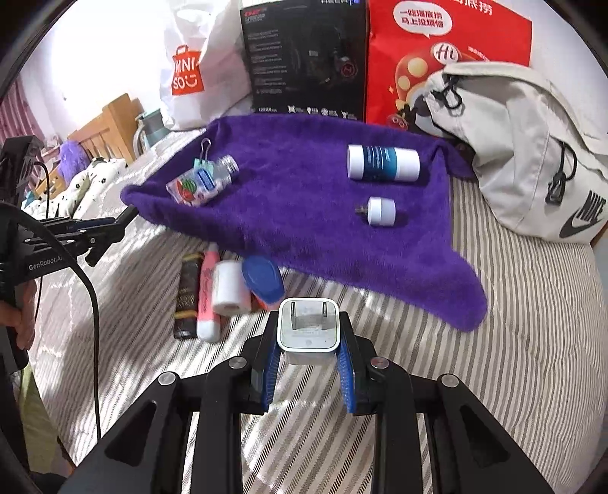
Q1. From the camera's viewpoint, is the white plug charger near (309, 329) closer in than the purple towel near (304, 213)? (Y/N)
A1. Y

Q2. Looking at this photo, what's the depth of the spot at pixel (219, 143)?
A2. 0.307 metres

Q3. Along the viewing direction, how far away is the small white adapter near (380, 211)?
A3. 0.185 metres

Q4. Estimate how far from the lens the pink tube near (207, 300) is.
A4. 0.161 metres

Q5. distance from camera to the white bottle near (230, 289)?
A5. 0.150 metres

Q6. Find the depth of the black tube near (186, 296).
A6. 0.166 metres

Q7. Report the depth value at the blue-capped bottle near (264, 281).
A7. 0.143 metres

Q8. From where the camera sits, does the spot at pixel (415, 353) lie nearer than the spot at pixel (490, 156)? (Y/N)
A8. Y

